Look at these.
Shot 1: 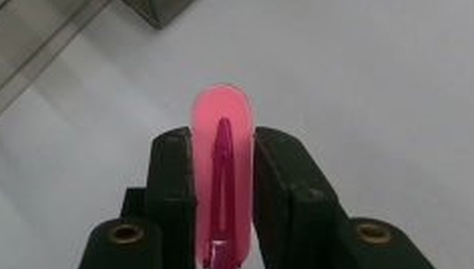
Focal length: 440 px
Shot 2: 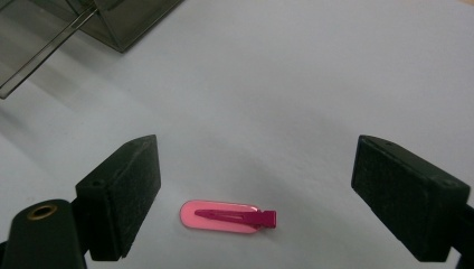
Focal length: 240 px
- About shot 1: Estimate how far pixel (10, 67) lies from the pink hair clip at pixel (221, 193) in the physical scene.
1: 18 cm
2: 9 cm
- 2: 9 cm
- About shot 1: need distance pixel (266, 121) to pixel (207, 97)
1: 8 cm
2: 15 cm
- 1: 8 cm
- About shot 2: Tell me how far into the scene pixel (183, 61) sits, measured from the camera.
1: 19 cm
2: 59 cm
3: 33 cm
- 1: 19 cm
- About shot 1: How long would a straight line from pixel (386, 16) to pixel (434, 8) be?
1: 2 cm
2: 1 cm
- 1: 2 cm
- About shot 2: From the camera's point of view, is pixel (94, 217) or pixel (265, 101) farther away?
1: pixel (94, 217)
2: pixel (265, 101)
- 2: pixel (265, 101)
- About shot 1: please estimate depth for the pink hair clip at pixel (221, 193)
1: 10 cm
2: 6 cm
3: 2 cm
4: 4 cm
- 1: 10 cm
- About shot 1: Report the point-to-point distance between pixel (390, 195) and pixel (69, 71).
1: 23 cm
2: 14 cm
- 2: 14 cm
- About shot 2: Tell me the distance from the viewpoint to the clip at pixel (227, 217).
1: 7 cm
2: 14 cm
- 2: 14 cm
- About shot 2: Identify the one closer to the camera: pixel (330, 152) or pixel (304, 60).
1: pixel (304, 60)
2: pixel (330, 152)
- 2: pixel (330, 152)
